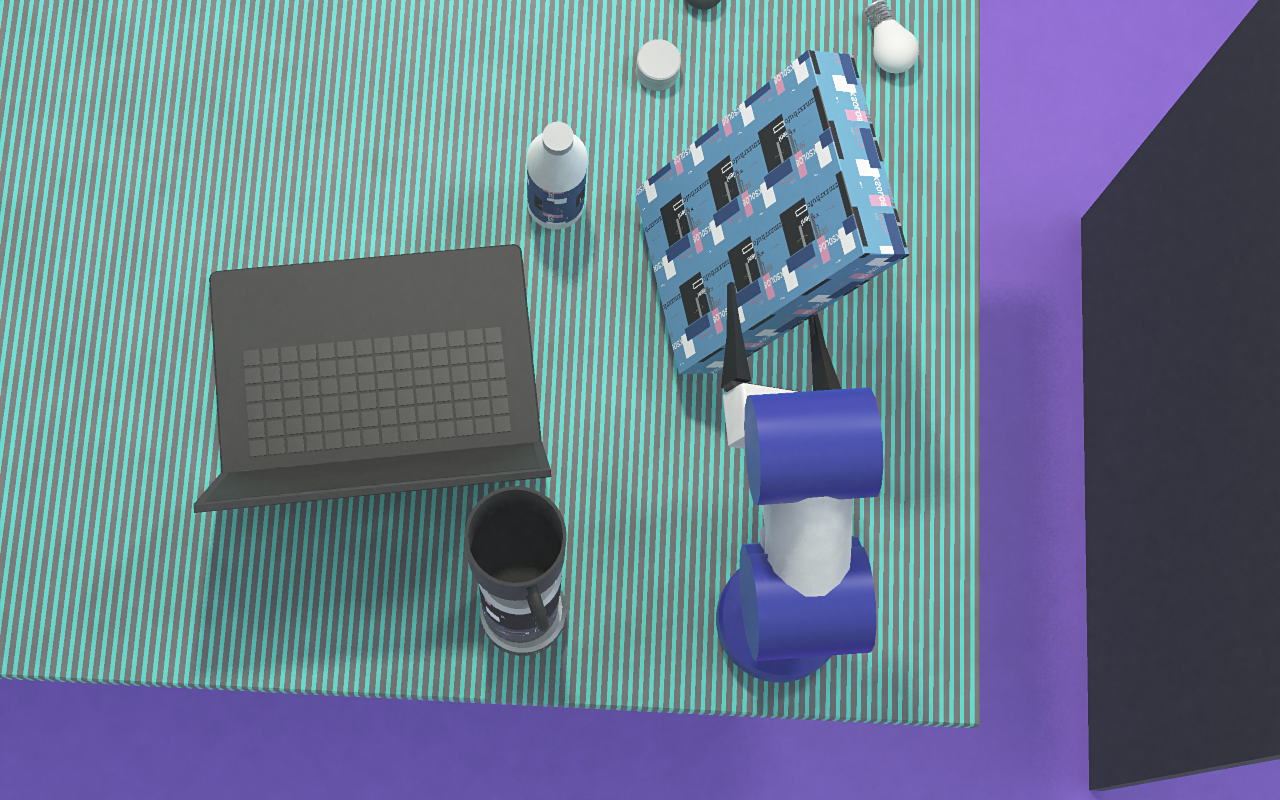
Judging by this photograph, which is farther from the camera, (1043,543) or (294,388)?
(1043,543)

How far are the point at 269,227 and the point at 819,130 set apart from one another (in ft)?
2.010

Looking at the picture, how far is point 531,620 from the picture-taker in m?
1.696

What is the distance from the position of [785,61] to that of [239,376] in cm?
67.6

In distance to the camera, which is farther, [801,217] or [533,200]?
[533,200]

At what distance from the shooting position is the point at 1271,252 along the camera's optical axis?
6.718 feet

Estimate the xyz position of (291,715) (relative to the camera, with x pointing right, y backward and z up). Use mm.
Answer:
(-472, -2575, -427)

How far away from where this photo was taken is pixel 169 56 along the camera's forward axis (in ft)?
6.658

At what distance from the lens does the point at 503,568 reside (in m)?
1.649

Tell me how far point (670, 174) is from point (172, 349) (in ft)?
1.773

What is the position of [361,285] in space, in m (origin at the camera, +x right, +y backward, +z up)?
(-0.288, -1.964, 0.118)

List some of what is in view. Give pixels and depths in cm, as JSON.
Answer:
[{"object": "laptop", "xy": [373, 377], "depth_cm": 194.0}, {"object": "mug", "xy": [516, 546], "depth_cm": 165.5}]

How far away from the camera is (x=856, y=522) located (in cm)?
194.3

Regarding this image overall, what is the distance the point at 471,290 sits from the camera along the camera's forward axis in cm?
197.0

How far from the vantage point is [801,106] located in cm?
174.5

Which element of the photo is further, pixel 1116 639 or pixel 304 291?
pixel 1116 639

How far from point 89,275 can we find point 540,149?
496mm

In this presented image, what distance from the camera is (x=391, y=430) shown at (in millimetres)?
1927
